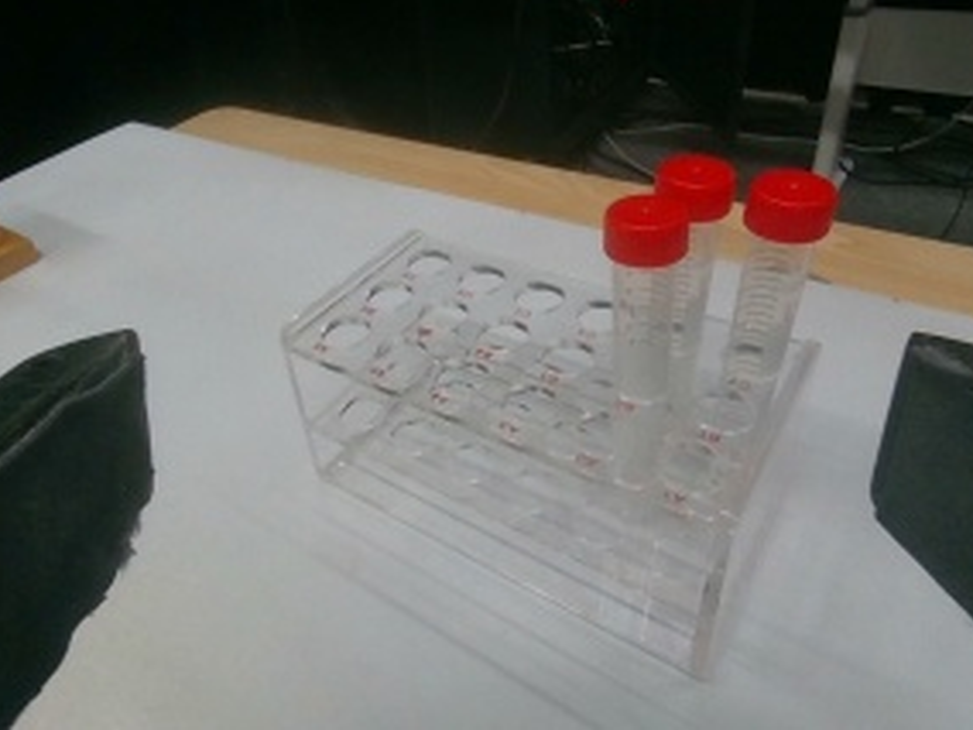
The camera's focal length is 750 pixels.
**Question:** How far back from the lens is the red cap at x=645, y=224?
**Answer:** Roughly 180mm.

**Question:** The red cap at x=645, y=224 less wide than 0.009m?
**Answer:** no

